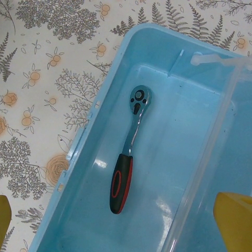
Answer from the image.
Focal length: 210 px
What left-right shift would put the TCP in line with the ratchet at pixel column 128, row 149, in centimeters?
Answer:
right by 2.2 cm
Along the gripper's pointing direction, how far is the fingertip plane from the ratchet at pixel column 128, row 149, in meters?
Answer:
0.131 m
